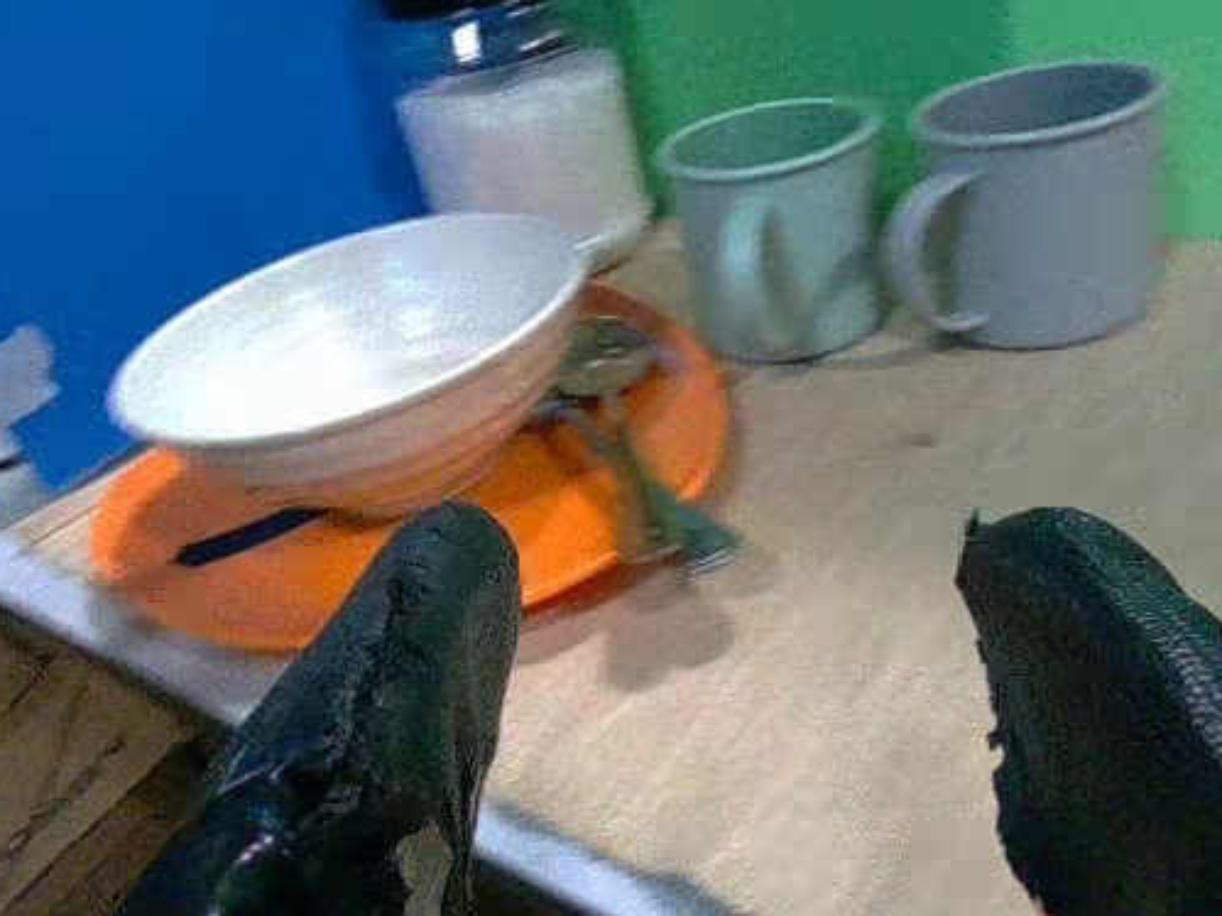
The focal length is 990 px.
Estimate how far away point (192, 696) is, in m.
0.297
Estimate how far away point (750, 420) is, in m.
0.359
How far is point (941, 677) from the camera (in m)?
0.246
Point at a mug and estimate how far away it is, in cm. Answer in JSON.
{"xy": [1044, 197], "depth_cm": 32.8}
